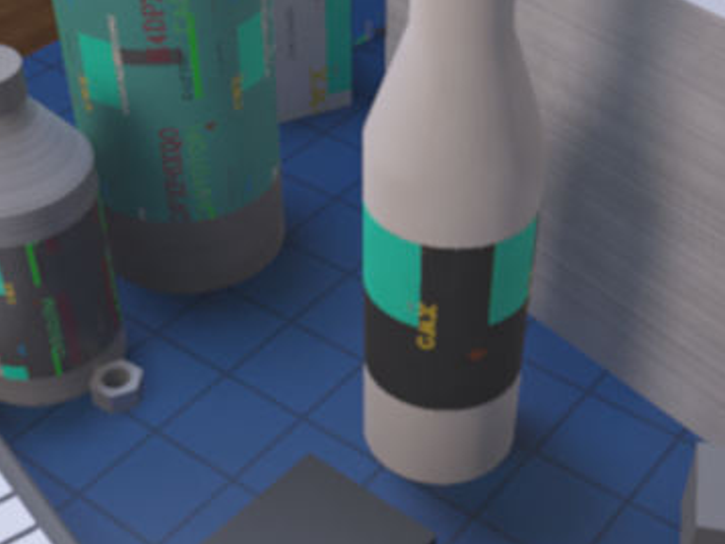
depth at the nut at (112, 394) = 490 mm
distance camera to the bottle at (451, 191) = 379 mm
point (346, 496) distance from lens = 392 mm
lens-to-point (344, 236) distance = 586 mm
